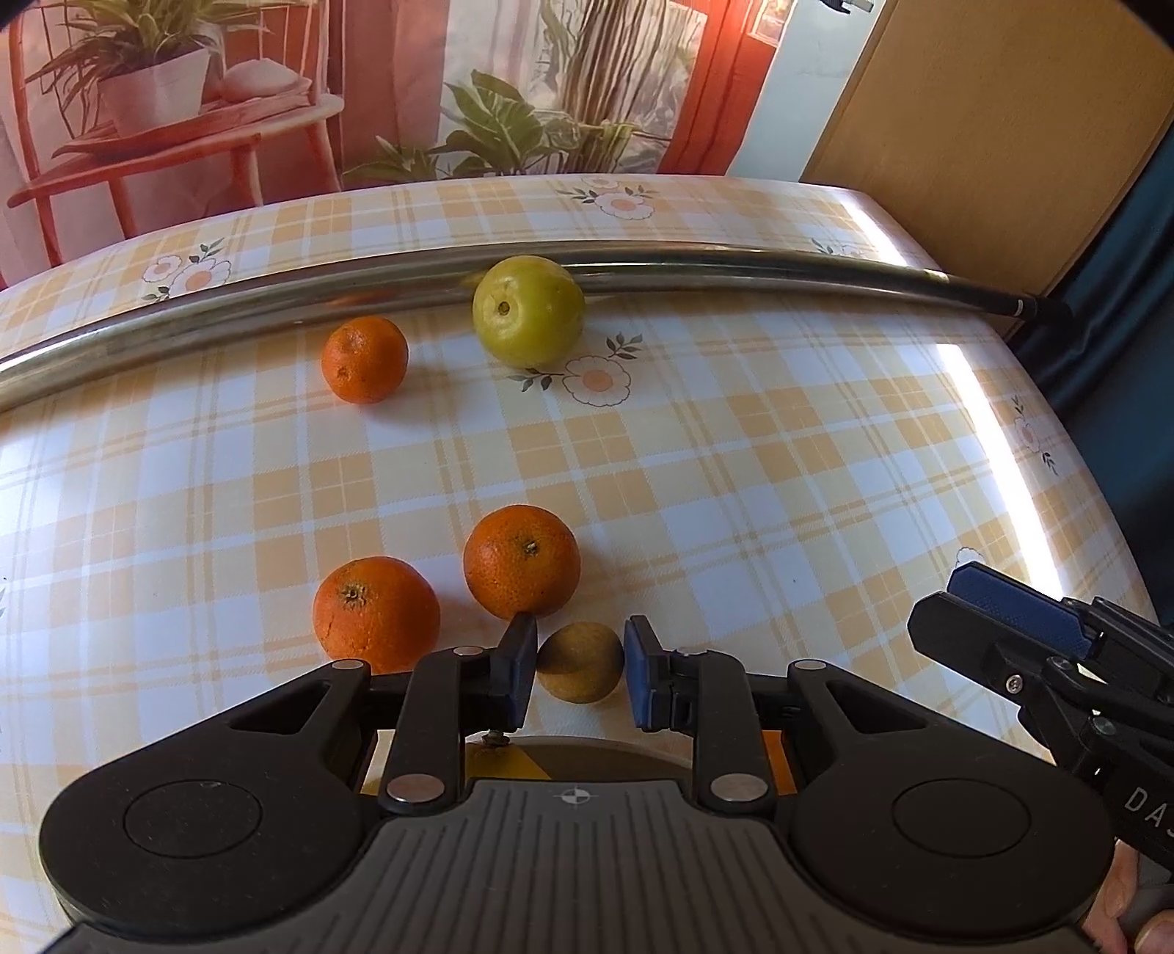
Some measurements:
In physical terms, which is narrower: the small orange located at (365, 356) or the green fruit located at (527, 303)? small orange
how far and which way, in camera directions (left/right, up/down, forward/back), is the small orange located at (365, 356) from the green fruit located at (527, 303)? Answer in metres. left by 0.061, down by 0.022, back by 0.012
